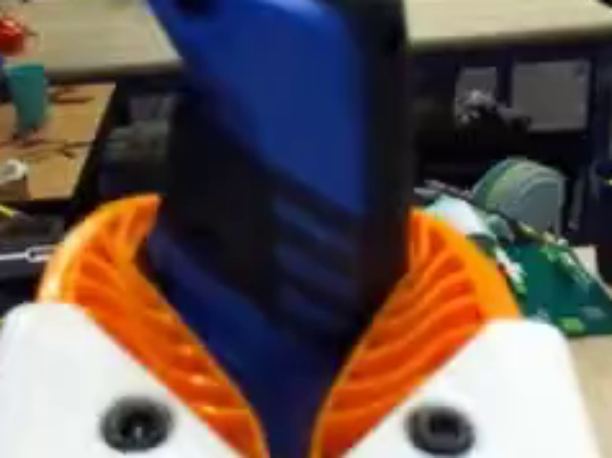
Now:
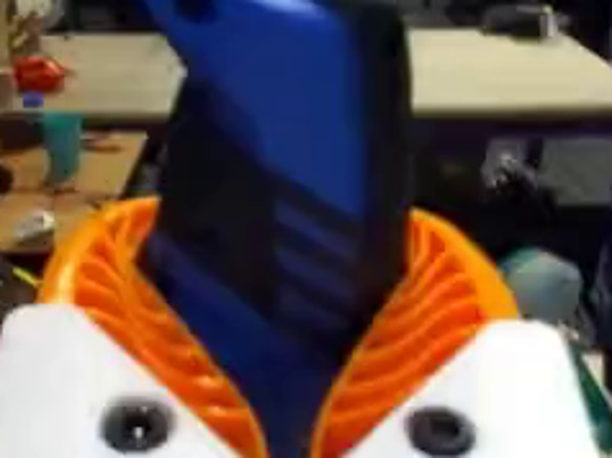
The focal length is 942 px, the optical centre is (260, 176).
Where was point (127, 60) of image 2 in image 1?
[88, 17]
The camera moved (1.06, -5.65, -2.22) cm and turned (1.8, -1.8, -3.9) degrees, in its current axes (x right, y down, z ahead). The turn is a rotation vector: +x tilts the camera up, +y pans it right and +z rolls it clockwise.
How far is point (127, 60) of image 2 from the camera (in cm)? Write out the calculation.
In image 1: (88, 17)
Lens distortion: small
Corrected for the turn = (88, 17) rotated by (-1.8, 1.8, 3.9) degrees = (129, 38)
Shift in y = 38 − 60 = -22 px
Pixels from centre = 38 − 176 = -138 px
Depth = (focal length × move down − pixels from centre × move ahead) ÷ shift = (942 × (-5.65) − (-138) × (-2.22)) ÷ (-22) = (-5322.3 − 306.36) ÷ (-22) = -5628.66 ÷ (-22) = 255.8 cm
